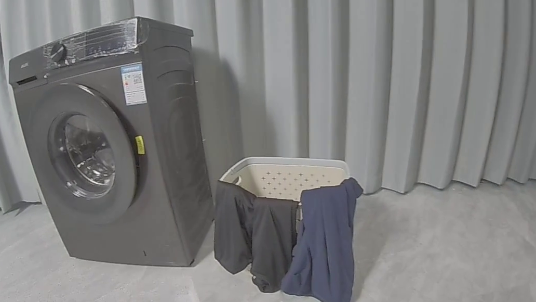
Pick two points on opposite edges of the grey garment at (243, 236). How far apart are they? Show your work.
Physical span ≈ 23.7 cm
Edge pixels: (214, 229), (292, 249)
Span in pixels = √((292 - 214)² + (249 - 229)²) = 81 px
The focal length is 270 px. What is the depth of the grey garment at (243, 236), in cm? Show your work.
Depth = focal length · physical span / span in pixels = 270 · 23.7 / 81 = 79.0 cm
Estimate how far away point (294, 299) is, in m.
0.799
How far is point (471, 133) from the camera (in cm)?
131.6
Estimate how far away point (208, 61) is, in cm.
111.2
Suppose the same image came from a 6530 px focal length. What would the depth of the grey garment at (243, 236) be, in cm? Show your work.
Depth = focal length · physical span / span in pixels = 6530 · 23.7 / 81 = 1910.6 cm
